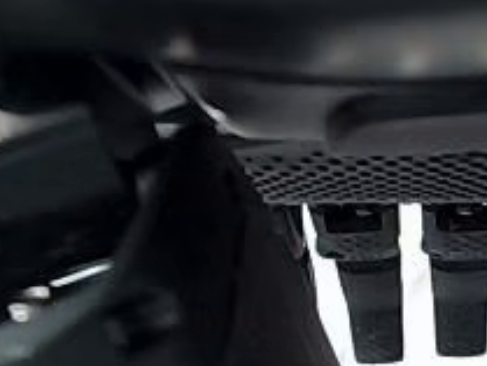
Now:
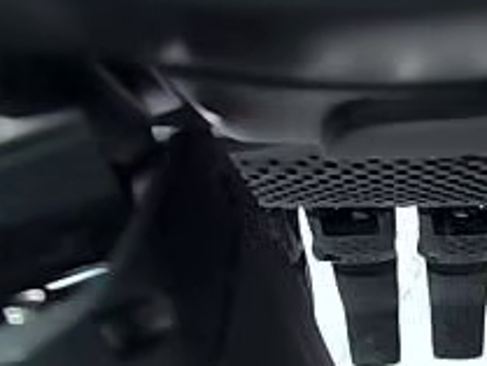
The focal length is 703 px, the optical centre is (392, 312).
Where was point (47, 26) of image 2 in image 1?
on the gripper
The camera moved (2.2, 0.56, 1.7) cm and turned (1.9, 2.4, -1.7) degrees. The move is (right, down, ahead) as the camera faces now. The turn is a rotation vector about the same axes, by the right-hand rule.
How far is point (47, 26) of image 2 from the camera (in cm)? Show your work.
Same point in image 1: it moves with the camera, so can't triangulate
Depth by eye ≈ 4.7 cm
